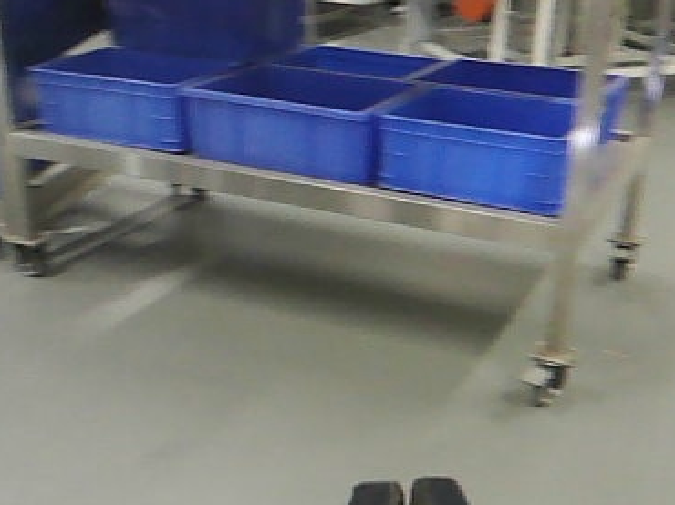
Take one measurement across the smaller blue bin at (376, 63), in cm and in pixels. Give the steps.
Real size ≈ 40.2 cm
Edge pixels: (292, 54), (427, 70)
Size in pixels = √((427 - 292)² + (70 - 54)²) = 136 px
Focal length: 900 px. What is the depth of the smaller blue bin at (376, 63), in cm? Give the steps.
Distance = focal length · real size / size in pixels = 900 · 40.2 / 136 = 266.0 cm
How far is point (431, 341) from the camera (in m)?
2.206
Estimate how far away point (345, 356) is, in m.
2.131
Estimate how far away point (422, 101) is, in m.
2.157
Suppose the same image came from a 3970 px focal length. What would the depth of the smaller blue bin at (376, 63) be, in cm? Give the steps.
Distance = focal length · real size / size in pixels = 3970 · 40.2 / 136 = 1173.5 cm
